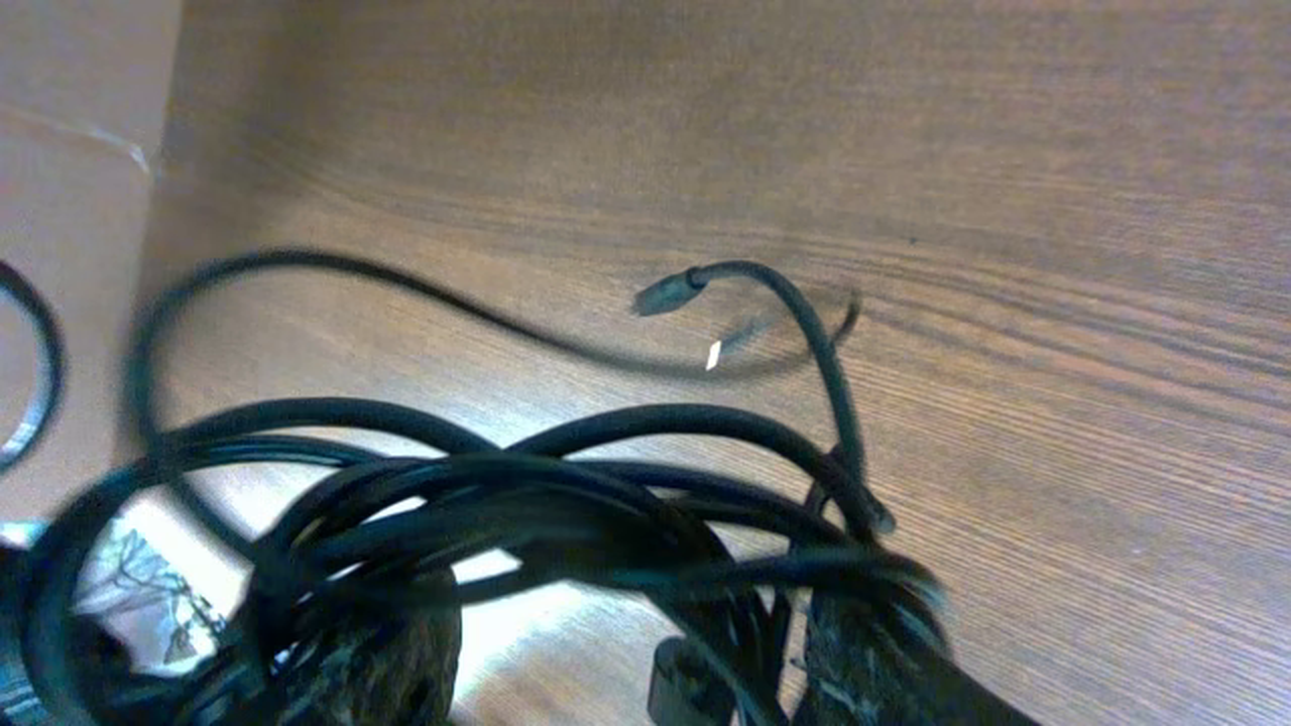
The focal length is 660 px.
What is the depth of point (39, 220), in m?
0.635
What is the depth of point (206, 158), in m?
0.641
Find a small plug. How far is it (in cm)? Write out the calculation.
Pixel: (674, 291)
Edge pixels: (633, 311), (693, 282)
Apparent size = √((693 - 633)² + (311 - 282)²) = 67 px
Physical size ≈ 3.7 cm
Depth = focal length · physical size / apparent size = 660 · 3.7 / 67 = 36.4 cm
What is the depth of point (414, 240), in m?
0.462
